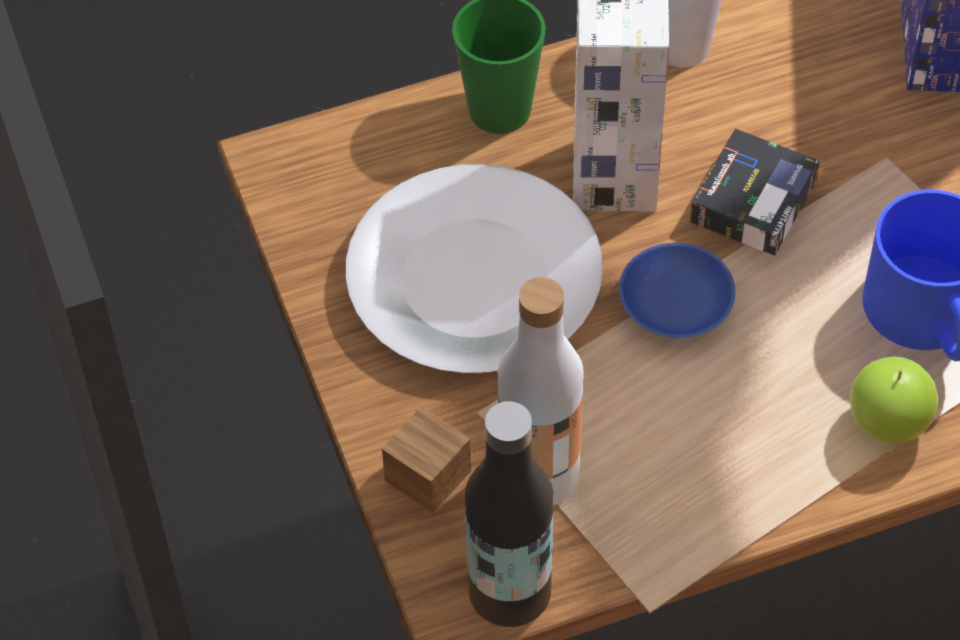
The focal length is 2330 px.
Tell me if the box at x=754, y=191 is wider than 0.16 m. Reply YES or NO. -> NO
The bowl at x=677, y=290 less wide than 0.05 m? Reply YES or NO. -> NO
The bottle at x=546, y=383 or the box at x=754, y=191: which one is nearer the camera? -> The bottle
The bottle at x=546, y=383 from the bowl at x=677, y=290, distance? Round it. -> 0.3 m
